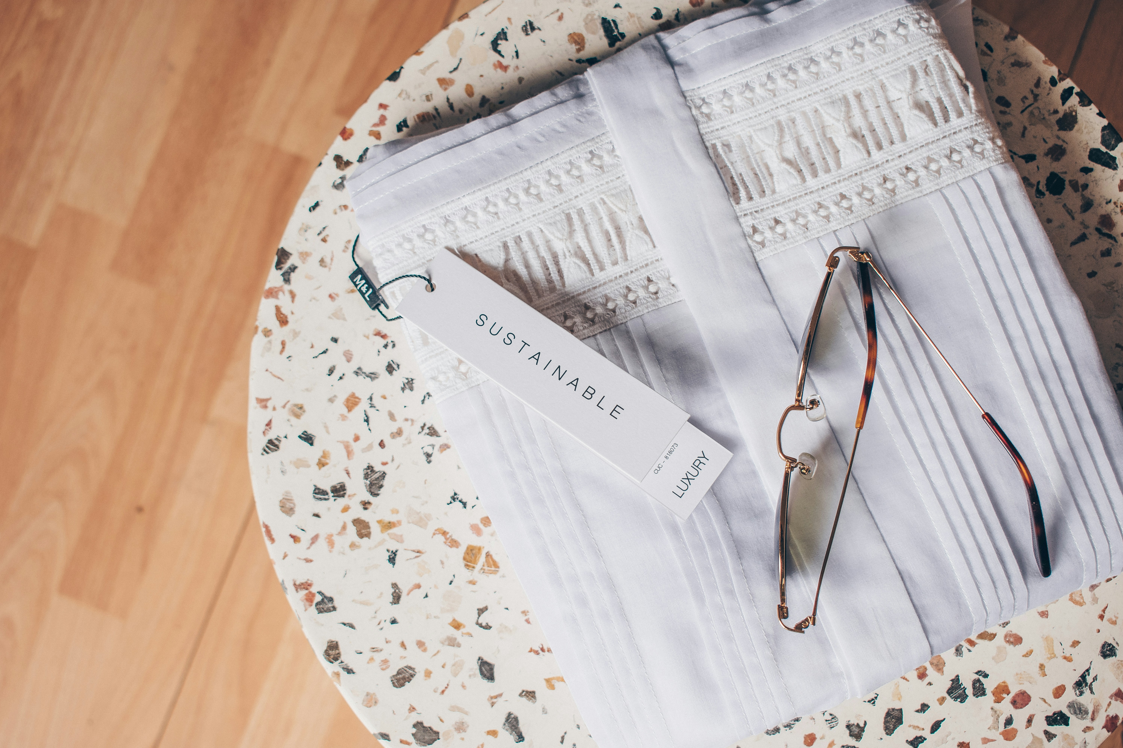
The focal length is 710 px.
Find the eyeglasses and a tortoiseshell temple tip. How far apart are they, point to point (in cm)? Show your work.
Eyeglasses: pixel (860, 422), depth ≈ 24.4 cm
Tortoiseshell temple tip: pixel (1031, 496), depth ≈ 24.3 cm
Gap in the image plane ≈ 6.3 cm
Depth gap = 24.4 - 24.3 = 0.1 cm
Distance = sqrt(gap in the image plane^2 + depth gap^2) = sqrt(6.3^2 + 0.1^2) = 6.3 cm
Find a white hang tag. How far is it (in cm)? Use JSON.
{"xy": [567, 384], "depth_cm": 24.7}
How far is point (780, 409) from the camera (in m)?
0.25
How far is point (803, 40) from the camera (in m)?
0.26
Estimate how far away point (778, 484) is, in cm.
25.2
